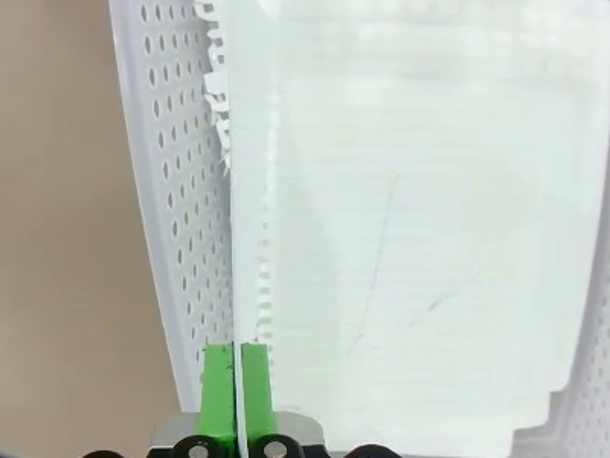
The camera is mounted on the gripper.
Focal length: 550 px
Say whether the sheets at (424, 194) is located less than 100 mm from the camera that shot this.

no

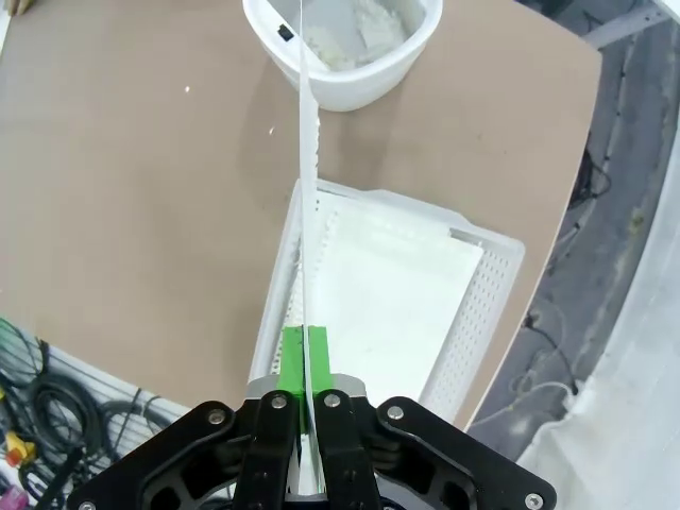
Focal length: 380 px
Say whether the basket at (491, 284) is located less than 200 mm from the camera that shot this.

no

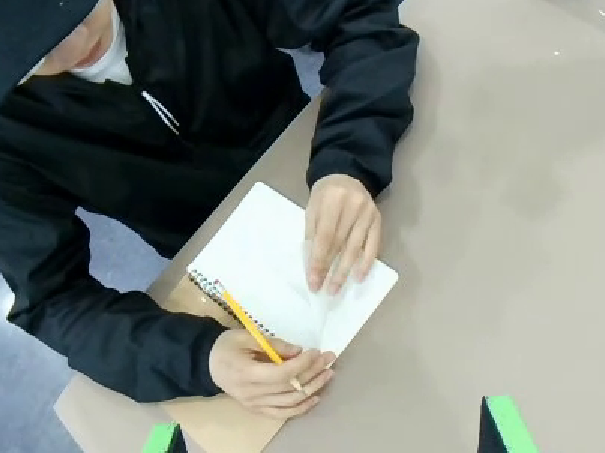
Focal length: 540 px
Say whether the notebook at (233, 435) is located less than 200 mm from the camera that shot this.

no

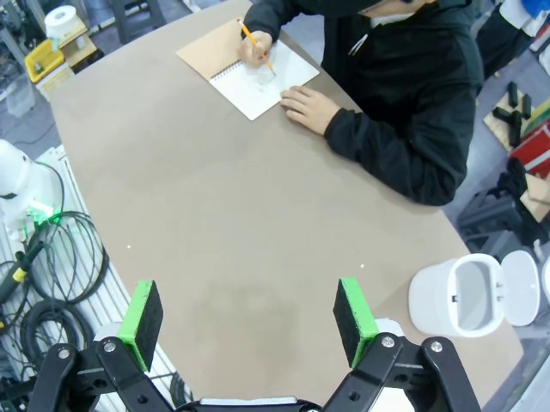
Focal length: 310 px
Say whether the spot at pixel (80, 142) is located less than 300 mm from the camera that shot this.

no

